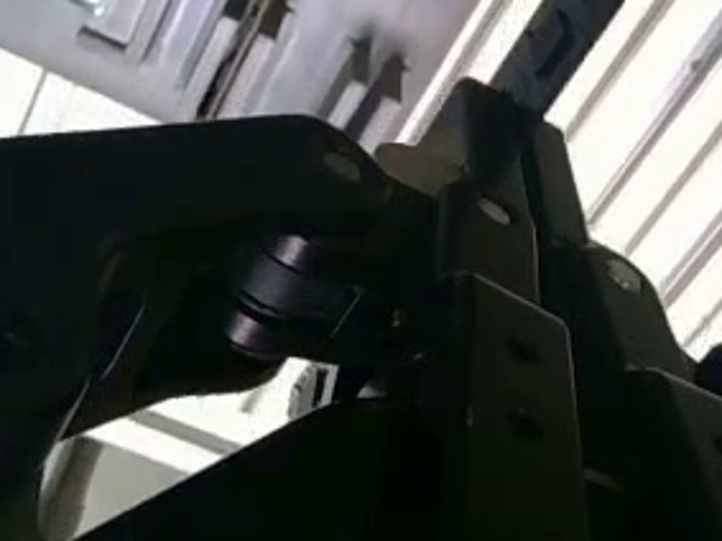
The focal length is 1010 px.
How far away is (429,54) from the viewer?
275 millimetres

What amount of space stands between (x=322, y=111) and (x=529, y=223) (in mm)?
165

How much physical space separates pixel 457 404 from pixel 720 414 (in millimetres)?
31

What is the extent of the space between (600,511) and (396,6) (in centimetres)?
20.1

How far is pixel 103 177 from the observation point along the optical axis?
0.095 m

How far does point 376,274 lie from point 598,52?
0.191 m

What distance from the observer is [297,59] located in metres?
0.276

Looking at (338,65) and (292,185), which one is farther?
(338,65)

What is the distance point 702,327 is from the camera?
0.332 meters

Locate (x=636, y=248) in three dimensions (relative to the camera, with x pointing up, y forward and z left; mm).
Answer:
(7, 315, -88)

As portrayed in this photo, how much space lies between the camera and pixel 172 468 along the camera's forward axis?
1.246ft

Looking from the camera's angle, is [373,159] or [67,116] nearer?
[373,159]

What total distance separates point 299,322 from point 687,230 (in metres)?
0.229

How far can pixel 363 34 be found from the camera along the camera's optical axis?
0.890 ft

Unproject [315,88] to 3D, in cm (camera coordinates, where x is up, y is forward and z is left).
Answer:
(5.1, 28.0, 1.2)

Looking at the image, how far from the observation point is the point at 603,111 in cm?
28.9

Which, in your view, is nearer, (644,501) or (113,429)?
(644,501)

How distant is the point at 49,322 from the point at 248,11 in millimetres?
194

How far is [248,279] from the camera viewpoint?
0.352ft

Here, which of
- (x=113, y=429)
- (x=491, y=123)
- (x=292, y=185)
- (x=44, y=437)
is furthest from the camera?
(x=113, y=429)

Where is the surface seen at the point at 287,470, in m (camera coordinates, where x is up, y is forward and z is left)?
(-0.015, 0.080, 0.005)

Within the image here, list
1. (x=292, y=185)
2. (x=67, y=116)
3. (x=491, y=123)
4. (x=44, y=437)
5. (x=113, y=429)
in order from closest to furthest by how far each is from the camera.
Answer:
(x=44, y=437) < (x=292, y=185) < (x=491, y=123) < (x=67, y=116) < (x=113, y=429)

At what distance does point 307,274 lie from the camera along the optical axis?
0.108m
